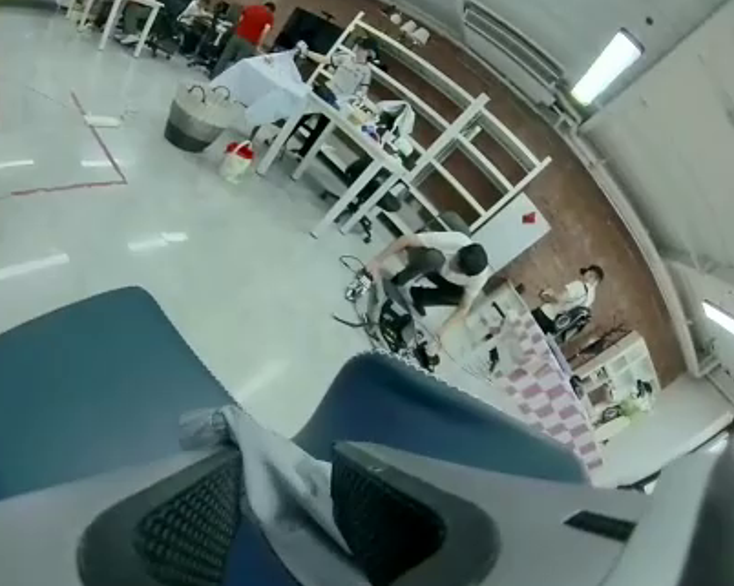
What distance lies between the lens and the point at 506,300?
367.7 centimetres

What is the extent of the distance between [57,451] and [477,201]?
4.334 meters

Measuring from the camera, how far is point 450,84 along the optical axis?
3075 mm

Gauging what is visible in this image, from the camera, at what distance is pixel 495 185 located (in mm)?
3655

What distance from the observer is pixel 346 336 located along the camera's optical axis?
1.570 metres

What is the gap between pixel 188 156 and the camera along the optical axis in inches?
60.99

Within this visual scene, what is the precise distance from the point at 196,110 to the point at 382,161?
1.234m

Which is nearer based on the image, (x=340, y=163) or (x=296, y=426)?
(x=296, y=426)

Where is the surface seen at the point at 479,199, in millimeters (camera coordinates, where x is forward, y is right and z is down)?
(3771, 1565, -1265)

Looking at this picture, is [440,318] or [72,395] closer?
[72,395]

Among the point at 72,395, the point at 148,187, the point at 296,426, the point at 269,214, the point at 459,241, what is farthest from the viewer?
the point at 459,241

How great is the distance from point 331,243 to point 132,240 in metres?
1.517

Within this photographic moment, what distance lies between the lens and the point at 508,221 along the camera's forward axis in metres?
3.335

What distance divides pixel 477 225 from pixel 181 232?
327.1cm

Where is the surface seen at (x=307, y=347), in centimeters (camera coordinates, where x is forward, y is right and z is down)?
(128.6, -27.9, 26.4)

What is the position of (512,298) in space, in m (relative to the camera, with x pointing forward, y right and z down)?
(3.653, 1.934, 0.054)

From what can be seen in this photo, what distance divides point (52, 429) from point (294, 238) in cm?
177.7

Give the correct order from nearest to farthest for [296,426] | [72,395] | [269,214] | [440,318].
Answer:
[72,395]
[296,426]
[269,214]
[440,318]

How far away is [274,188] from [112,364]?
6.979ft

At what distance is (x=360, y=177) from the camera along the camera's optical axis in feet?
6.003

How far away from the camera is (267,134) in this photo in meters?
2.925

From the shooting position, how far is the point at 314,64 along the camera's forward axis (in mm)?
3733

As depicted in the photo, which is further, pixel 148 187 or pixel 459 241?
pixel 459 241
